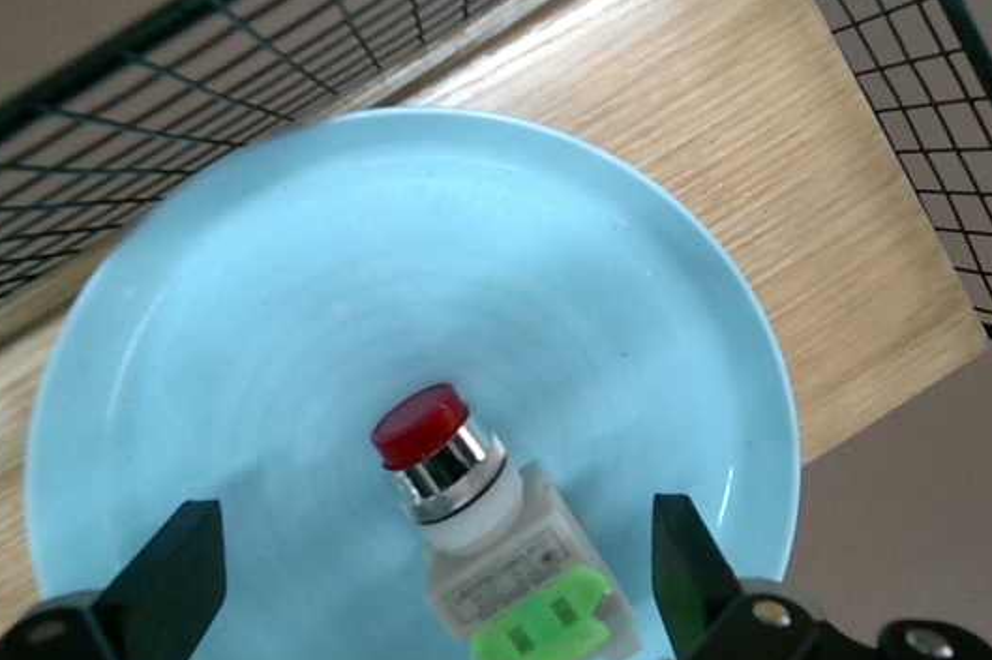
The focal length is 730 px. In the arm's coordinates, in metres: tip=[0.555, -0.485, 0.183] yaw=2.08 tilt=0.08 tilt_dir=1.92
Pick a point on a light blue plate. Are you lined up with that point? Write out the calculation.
Light blue plate: at (366, 257)
Spot straight below the gripper: (442, 510)
Gap right in the picture ≈ -0.017 m
Gap up in the picture ≈ 0.055 m
Picture right, in the arm's axes = (cos(yaw), sin(yaw)) = (cos(2.08), sin(2.08)) = (-0.487, 0.873)
Picture up, in the arm's axes = (-sin(yaw), cos(yaw)) = (-0.873, -0.487)
Move = gap right × picture right + gap up × picture up = -0.017 × (-0.487, 0.873) + 0.055 × (-0.873, -0.487) = (-0.040, -0.042) m
Goal = tip + move = (0.555, -0.485) + (-0.040, -0.042) = (0.515, -0.527) m
Distance to move = √((-0.040)² + (-0.042)²) = 0.058 m
Lined up (within 0.02 m)? 0.058 ≥ 0.02, so no
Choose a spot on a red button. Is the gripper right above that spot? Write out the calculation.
Red button: at (430, 417)
Spot straight below the gripper: (442, 510)
Gap right in the picture ≈ -0.002 m
Gap up in the picture ≈ 0.021 m
Picture right, in the arm's axes = (cos(yaw), sin(yaw)) = (cos(2.08), sin(2.08)) = (-0.487, 0.873)
Picture up, in the arm's axes = (-sin(yaw), cos(yaw)) = (-0.873, -0.487)
Move = gap right × picture right + gap up × picture up = -0.002 × (-0.487, 0.873) + 0.021 × (-0.873, -0.487) = (-0.017, -0.012) m
Goal = tip + move = (0.555, -0.485) + (-0.017, -0.012) = (0.538, -0.497) m
Distance to move = √((-0.017)² + (-0.012)²) = 0.021 m
Lined up (within 0.02 m)? 0.021 ≥ 0.02, so no
